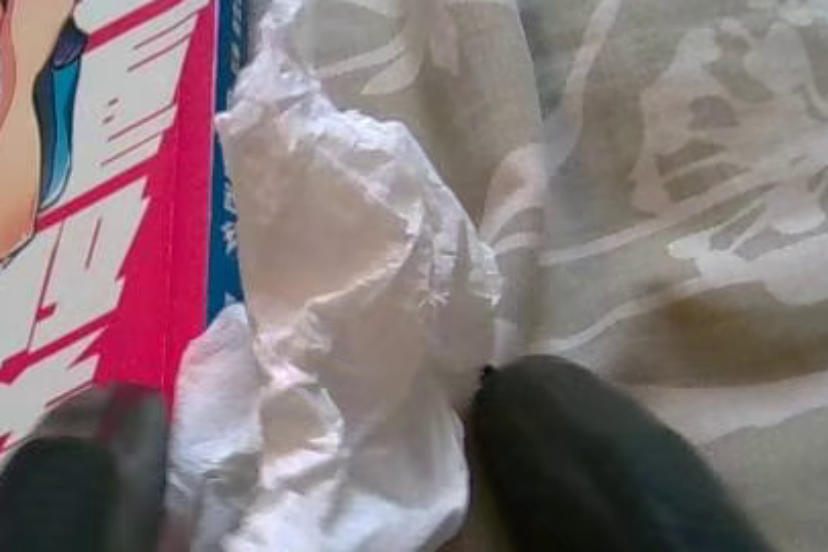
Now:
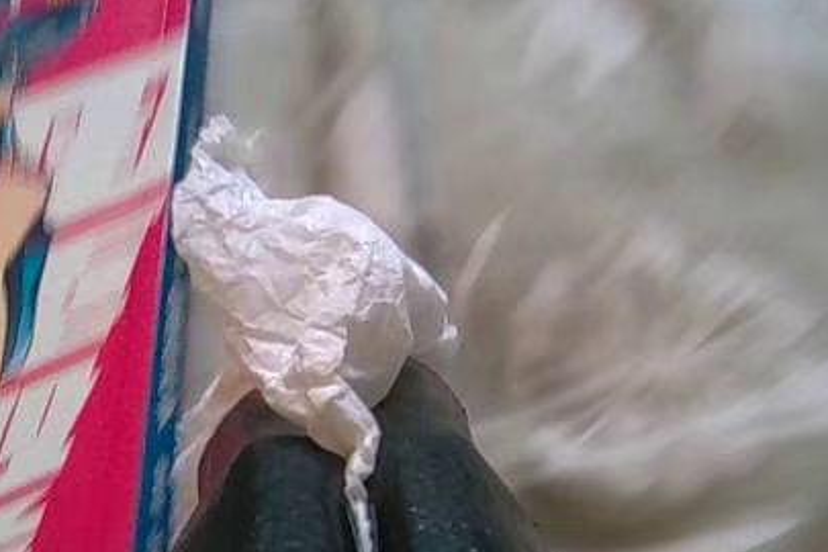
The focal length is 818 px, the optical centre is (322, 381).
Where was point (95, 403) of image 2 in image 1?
[147, 232]
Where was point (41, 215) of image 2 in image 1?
[70, 23]
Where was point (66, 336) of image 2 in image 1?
[108, 158]
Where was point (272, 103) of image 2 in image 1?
out of view
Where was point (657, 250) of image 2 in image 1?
out of view
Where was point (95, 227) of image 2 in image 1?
[132, 30]
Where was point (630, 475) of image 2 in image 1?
[799, 285]
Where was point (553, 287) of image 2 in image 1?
[692, 63]
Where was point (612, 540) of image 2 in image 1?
[776, 364]
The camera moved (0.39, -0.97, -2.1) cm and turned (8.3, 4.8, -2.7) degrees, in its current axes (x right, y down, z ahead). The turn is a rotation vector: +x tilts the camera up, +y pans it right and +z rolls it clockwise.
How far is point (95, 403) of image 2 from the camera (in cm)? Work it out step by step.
In image 1: (147, 232)
Lens distortion: small
Corrected for the turn = (147, 232) rotated by (-8.3, -4.8, 2.7) degrees = (82, 341)
Disparity in y = 341 - 403 = -62 px
Pixels from centre = 341 - 381 = -40 px
Depth = (focal length · move down - pixels from centre · move ahead) / disparity = (818 · (-0.97) - (-40) · (-2.1)) / (-62) = (-793.46 - 84) / (-62) = -877.46 / (-62) = 14.2 cm
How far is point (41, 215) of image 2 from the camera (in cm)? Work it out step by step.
In image 1: (70, 23)
Lens distortion: small
Corrected for the turn = (70, 23) rotated by (-8.3, -4.8, 2.7) degrees = (22, 136)
Disparity in y = 136 - 215 = -79 px
Pixels from centre = 136 - 381 = -245 px
Depth = (focal length · move down - pixels from centre · move ahead) / disparity = (818 · (-0.97) - (-245) · (-2.1)) / (-79) = (-793.46 - 514.5) / (-79) = -1307.96 / (-79) = 16.6 cm
